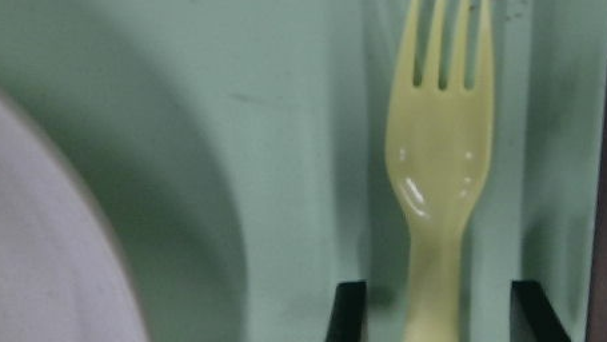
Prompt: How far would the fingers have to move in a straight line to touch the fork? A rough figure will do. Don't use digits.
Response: five centimetres

